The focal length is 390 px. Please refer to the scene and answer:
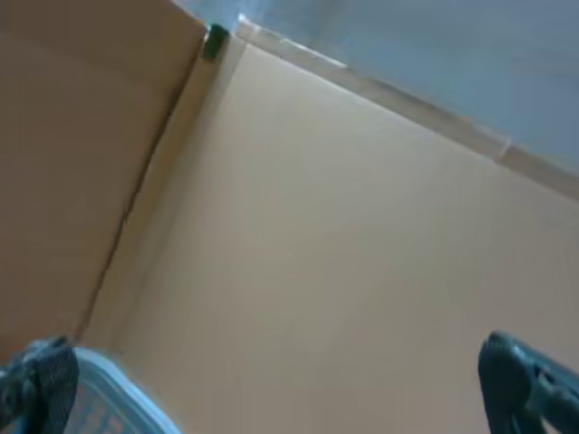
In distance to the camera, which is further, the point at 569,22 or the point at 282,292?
the point at 569,22

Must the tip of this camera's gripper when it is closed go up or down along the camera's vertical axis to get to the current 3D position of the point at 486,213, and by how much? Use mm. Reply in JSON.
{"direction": "up", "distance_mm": 38}

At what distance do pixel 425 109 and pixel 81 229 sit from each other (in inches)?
23.74

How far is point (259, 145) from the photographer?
0.720 meters

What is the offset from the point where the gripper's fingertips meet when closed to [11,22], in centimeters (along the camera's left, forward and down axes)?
(32.8, 35.9, -26.6)

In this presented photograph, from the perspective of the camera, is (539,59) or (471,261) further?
(539,59)

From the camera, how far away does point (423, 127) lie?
610 mm

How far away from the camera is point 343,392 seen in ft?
2.151

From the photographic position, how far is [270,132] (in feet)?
2.333

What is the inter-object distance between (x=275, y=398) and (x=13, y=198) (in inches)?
21.20

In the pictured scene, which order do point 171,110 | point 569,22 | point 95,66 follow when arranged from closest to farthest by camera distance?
point 95,66
point 171,110
point 569,22

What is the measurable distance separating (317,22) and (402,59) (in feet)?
1.992

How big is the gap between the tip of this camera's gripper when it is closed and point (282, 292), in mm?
614

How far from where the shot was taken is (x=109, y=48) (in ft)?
1.859

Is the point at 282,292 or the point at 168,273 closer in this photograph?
the point at 282,292

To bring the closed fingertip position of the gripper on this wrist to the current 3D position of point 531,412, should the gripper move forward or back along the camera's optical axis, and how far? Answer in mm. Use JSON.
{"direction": "back", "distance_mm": 20}

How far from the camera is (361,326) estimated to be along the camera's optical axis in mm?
643

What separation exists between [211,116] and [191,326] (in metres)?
0.420

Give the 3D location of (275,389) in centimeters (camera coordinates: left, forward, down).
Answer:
(2.6, 70.8, 31.4)

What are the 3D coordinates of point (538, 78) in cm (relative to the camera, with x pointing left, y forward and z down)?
(-112.2, 177.6, -62.3)

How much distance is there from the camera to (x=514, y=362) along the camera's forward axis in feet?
0.270

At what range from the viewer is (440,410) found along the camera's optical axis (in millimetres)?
592

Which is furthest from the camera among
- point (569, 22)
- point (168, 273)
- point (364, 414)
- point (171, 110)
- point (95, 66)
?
point (569, 22)

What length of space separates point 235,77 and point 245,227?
0.932 feet

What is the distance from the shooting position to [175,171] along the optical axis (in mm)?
790

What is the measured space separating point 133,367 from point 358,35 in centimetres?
207.1

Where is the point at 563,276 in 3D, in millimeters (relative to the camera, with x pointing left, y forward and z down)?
(-369, 531, 80)
